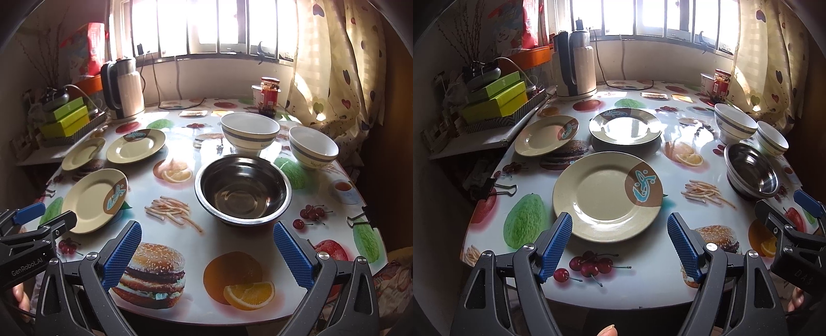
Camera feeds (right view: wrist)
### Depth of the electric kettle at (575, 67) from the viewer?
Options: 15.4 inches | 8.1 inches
15.4 inches

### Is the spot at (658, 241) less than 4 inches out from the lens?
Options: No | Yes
No

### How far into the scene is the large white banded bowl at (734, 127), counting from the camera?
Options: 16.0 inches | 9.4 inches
9.4 inches

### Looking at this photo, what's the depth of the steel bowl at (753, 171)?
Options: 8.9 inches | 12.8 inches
8.9 inches

